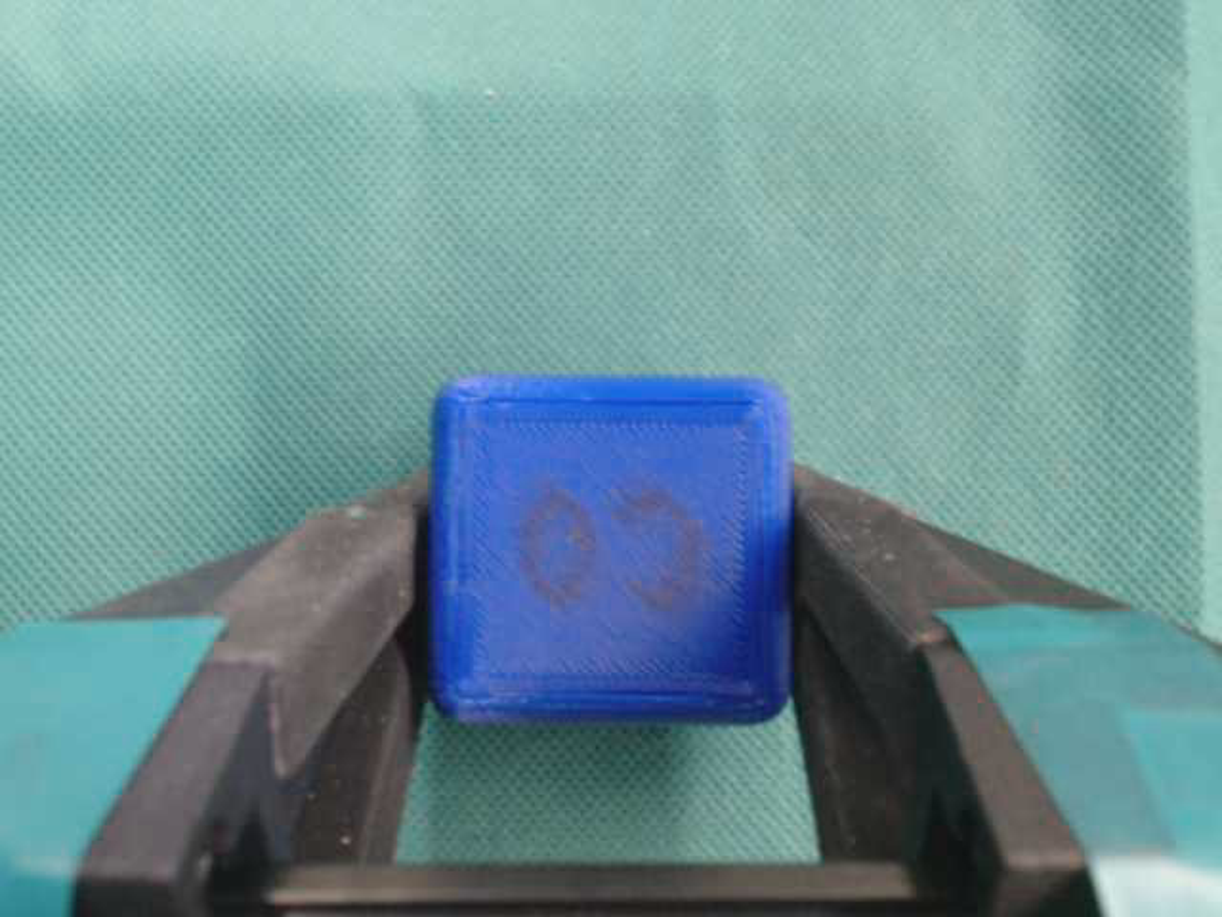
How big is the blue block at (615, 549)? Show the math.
Actual size: about 3.9 cm
Edges: (430, 548), (789, 551)
Size in the image = sqrt((789 - 430)^2 + (551 - 548)^2) = 359 px
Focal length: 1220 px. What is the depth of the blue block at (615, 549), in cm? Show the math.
Distance from the camera = focal length * actual size / size in the image = 1220 * 3.9 / 359 = 13.3 cm
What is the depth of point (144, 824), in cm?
7.5
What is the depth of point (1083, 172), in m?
0.175
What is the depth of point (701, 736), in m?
0.168
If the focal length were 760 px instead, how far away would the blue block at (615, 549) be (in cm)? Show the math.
Distance from the camera = focal length * actual size / size in the image = 760 * 3.9 / 359 = 8.3 cm
